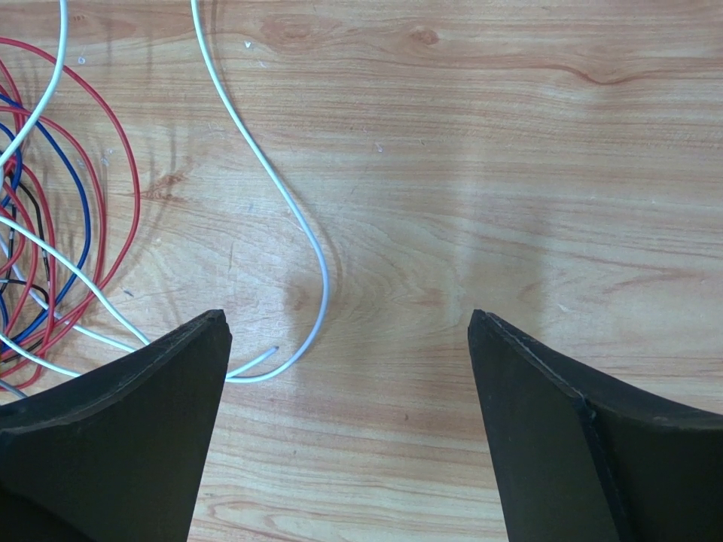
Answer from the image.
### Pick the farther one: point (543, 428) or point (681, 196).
Point (681, 196).

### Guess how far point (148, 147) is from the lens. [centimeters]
18.6 cm.

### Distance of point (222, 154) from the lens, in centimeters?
18.1 cm.

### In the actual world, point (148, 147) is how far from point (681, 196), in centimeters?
19.0 cm.

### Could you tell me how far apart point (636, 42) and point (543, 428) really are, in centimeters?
13.3 cm.

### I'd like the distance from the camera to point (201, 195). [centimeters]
18.4 cm.

